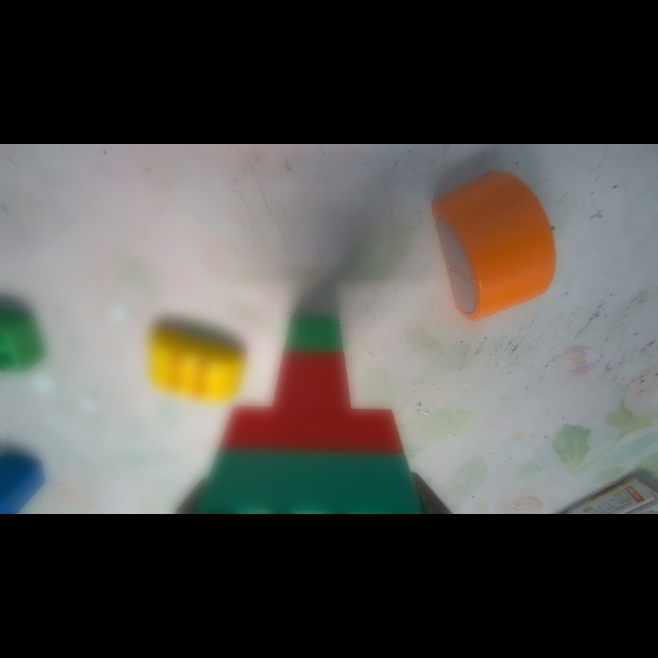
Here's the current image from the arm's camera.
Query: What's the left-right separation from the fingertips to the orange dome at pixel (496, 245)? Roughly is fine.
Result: I'd say 0.08 meters to the right.
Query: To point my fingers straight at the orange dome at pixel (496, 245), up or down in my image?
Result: That's a move up.
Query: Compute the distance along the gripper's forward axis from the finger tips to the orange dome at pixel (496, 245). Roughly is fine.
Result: 0.06 meters from the fingertips.
